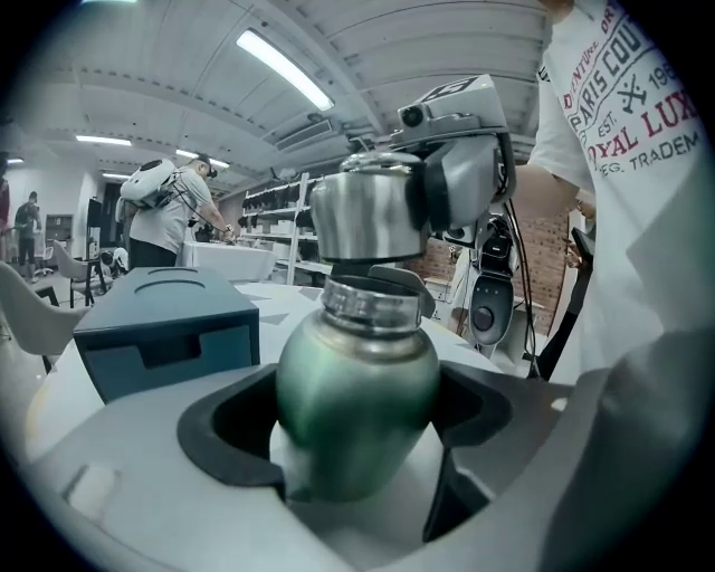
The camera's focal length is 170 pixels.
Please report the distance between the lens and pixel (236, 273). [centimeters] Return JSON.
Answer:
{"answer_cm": 110.6}
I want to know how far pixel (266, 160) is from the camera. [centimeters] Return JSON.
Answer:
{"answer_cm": 330.1}
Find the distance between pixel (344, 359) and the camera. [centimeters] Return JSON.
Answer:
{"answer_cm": 7.3}
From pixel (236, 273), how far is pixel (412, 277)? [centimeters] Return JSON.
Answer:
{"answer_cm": 119.9}
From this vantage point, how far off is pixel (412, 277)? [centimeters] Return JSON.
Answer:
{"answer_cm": 82.0}
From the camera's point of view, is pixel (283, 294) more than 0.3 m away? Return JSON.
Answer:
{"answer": true}
